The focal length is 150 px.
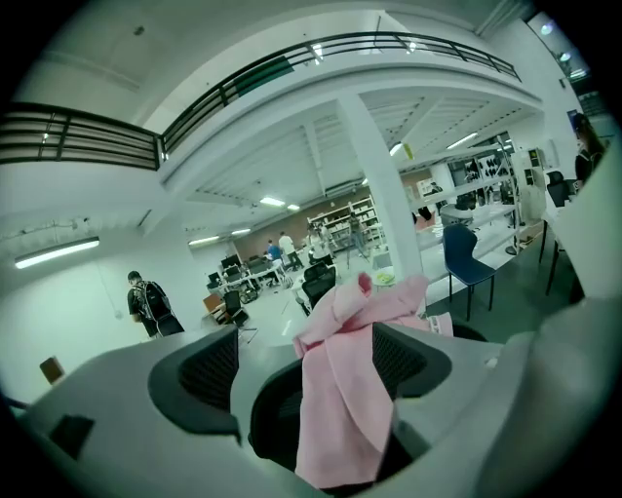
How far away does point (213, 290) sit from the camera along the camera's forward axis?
17.405ft

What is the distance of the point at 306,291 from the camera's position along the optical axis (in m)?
1.82

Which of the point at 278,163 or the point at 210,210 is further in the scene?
the point at 210,210

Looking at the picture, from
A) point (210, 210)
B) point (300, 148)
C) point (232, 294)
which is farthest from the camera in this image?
point (210, 210)

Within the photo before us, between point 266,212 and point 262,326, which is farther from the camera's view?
point 266,212

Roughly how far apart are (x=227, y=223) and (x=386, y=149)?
533.1 centimetres

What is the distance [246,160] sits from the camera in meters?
1.96

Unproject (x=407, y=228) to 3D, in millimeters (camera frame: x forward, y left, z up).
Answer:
(1208, -877, 190)

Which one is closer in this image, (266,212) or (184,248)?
(184,248)

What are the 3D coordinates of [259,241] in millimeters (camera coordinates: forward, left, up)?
(5932, 2121, 327)

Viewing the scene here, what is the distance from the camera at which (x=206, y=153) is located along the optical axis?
129.5 cm

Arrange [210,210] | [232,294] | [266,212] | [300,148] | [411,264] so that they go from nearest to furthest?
[411,264]
[300,148]
[232,294]
[210,210]
[266,212]

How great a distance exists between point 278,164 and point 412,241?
8.284 ft

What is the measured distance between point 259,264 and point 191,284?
2468 millimetres

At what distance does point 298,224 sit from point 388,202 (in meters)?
4.77

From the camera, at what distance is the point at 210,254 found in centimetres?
545.4

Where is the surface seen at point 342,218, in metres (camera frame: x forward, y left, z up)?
(5.756, -1.262, 1.210)

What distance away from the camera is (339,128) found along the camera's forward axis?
1.93m

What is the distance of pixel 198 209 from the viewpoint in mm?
2693

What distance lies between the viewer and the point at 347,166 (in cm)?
385.1

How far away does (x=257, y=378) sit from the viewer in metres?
1.35

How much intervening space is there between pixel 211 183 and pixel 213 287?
479.2cm

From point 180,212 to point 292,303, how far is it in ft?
10.90
